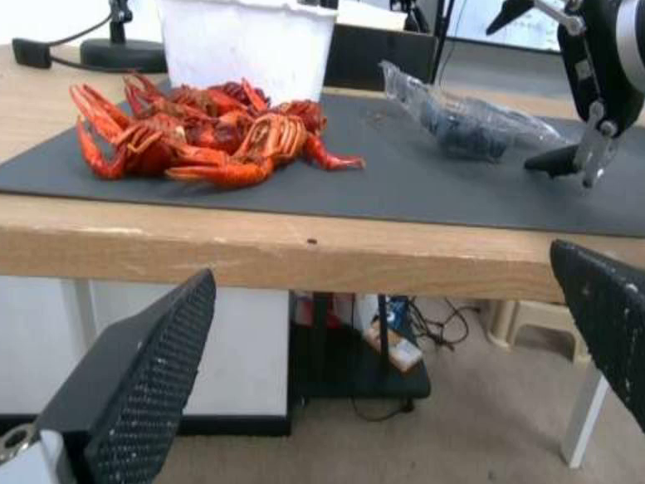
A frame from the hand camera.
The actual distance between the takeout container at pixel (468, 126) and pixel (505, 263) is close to 17.2 cm.
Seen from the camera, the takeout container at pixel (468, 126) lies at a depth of 37.3 cm.
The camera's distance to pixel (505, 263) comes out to 23.0 cm.
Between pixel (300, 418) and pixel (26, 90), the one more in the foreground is pixel (26, 90).
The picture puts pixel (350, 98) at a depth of 61.3 cm.
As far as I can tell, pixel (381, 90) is 70.1 cm from the camera.
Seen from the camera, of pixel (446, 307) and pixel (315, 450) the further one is pixel (446, 307).
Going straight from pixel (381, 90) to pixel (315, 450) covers 76.2 cm.
